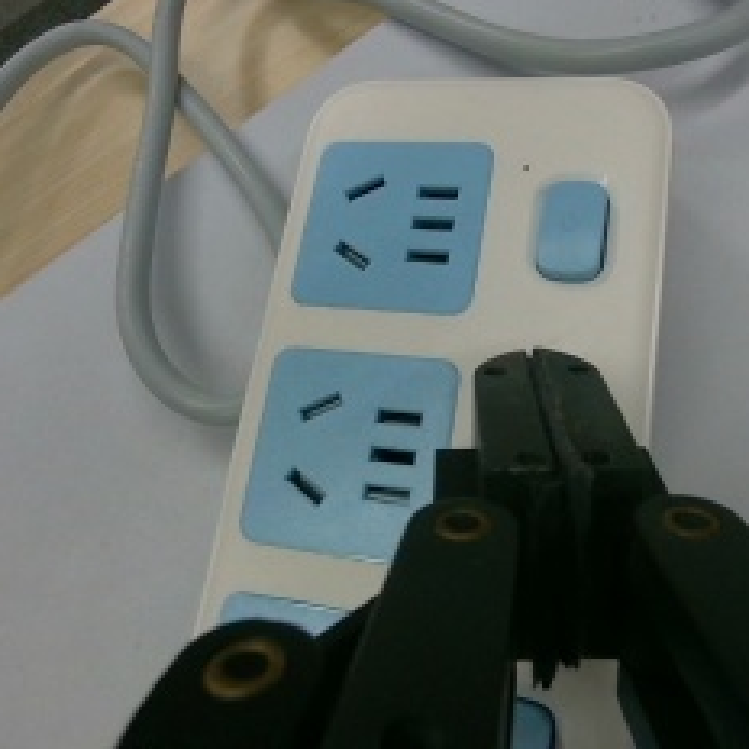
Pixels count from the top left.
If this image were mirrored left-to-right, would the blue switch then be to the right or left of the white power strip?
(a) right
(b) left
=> b
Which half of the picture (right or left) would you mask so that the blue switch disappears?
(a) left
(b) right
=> b
